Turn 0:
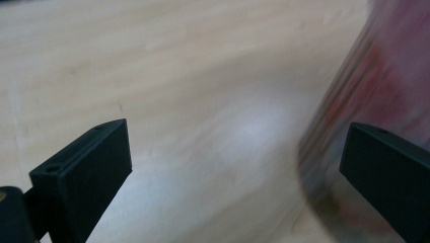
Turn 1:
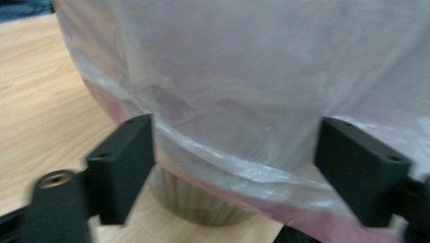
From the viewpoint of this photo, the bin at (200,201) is 207 mm away.
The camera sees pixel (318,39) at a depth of 81 mm.
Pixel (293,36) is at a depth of 82 mm.
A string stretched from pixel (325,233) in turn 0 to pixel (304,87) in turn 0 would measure 167 mm.
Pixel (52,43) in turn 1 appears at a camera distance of 407 mm.
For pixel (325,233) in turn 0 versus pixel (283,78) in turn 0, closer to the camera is pixel (325,233) in turn 0.
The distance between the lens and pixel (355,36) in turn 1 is 81 mm.
